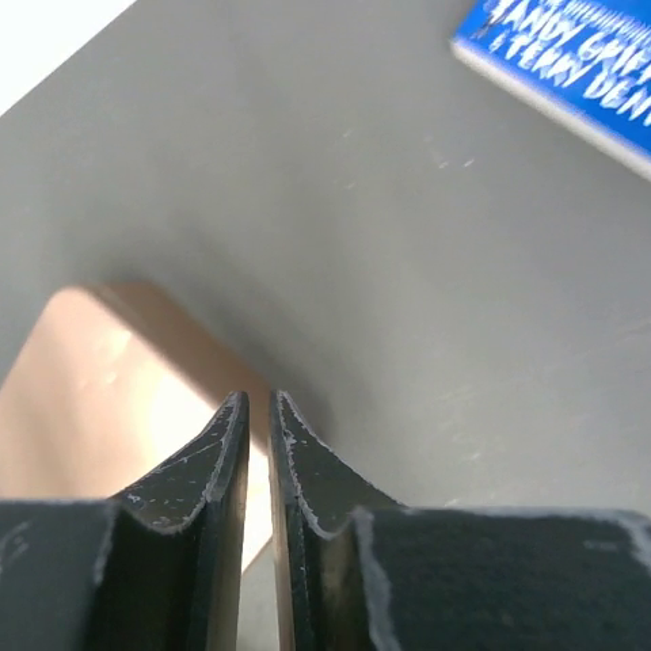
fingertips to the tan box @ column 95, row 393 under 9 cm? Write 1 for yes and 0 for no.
0

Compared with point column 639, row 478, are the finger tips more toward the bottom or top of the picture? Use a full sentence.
The finger tips are closer to the top edge than point column 639, row 478.

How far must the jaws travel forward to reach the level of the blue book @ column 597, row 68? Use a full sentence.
The forward offset of the blue book @ column 597, row 68 from the gripper's fingertips along the gripper's axis is 14.8 cm.

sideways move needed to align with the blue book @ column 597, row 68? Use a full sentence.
Laterally, the blue book @ column 597, row 68 lies away from the gripper tips by 14.3 cm right.

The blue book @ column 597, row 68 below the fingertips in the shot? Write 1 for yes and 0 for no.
0.

